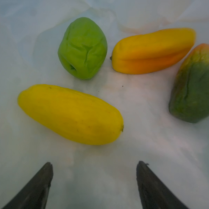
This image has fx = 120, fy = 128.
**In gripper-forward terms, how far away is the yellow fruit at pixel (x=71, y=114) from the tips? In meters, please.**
0.044 m

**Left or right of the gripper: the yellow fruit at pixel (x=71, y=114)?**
Left

